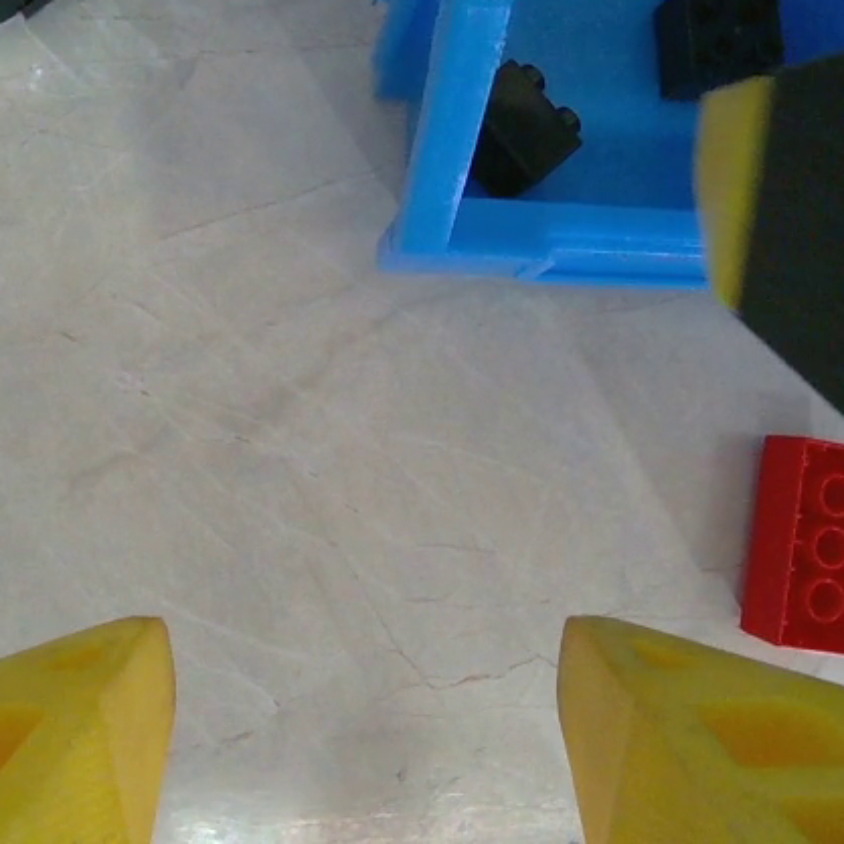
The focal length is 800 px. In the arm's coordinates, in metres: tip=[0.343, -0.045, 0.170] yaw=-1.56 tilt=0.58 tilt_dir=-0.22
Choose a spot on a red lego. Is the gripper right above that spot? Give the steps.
Red lego: at (822, 490)
Where the gripper would land: (286, 528)
Offset right in the image: about 0.163 m
Offset up in the image: about 0.010 m
Image right, in the arm's axes = (cos(yaw), sin(yaw)) = (cos(-1.56), sin(-1.56)) = (0.011, -1.000)
Image up, in the arm's axes = (-sin(yaw), cos(yaw)) = (1.000, 0.011)
Move = offset right * image right + offset up * image up = 0.163 * (0.011, -1.000) + 0.010 * (1.000, 0.011) = (0.012, -0.163) m
Target = tip + move = (0.343, -0.045) + (0.012, -0.163) = (0.355, -0.208) m
Distance to move = sqrt(0.012^2 + (-0.163)^2) = 0.163 m
Lined up (within 0.02 m)? 0.163 >= 0.02, so no
